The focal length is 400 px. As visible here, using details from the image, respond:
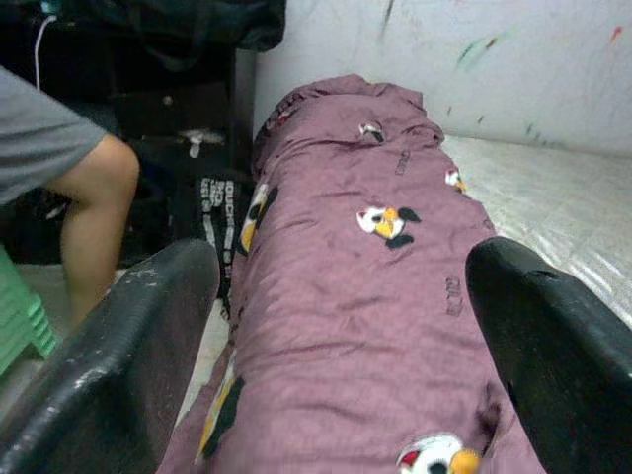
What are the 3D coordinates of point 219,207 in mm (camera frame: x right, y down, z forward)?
(-269, -81, 1087)

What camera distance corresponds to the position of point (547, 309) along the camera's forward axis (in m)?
0.07

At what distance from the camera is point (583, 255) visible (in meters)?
0.81

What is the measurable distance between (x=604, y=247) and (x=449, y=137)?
65.7 cm

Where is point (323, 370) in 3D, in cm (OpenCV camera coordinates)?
(0.5, 15.7, 47.4)

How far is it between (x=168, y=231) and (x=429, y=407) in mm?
894

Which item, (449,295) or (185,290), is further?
(449,295)

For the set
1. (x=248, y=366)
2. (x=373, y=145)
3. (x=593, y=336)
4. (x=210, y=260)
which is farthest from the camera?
(x=373, y=145)

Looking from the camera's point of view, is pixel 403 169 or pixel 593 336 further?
pixel 403 169

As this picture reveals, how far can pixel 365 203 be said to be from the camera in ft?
2.75

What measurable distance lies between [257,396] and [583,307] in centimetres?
44.8

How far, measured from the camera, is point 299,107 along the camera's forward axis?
1.22 meters

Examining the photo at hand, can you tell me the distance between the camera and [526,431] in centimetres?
7.8

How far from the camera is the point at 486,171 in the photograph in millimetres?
1154

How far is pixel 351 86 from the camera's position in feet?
4.15

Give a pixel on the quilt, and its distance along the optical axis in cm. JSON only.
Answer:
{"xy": [365, 268], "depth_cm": 66.1}

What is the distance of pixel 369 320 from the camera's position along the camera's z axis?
0.55 metres

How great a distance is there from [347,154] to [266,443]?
75.8 cm
